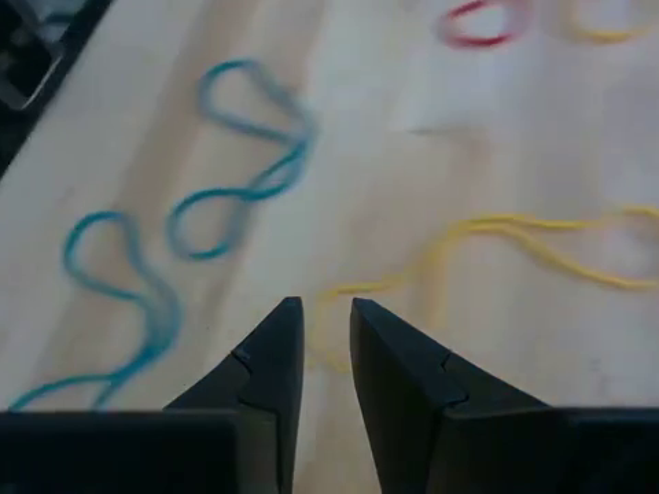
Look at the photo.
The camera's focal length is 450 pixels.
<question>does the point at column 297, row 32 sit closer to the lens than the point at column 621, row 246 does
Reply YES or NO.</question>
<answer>NO</answer>
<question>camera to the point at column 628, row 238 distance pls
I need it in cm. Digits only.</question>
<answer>17.2</answer>
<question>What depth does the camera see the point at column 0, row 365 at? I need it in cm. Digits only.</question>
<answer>16.9</answer>
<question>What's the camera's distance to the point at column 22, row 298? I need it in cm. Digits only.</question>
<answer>18.2</answer>
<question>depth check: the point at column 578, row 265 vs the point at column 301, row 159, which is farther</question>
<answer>point at column 301, row 159</answer>
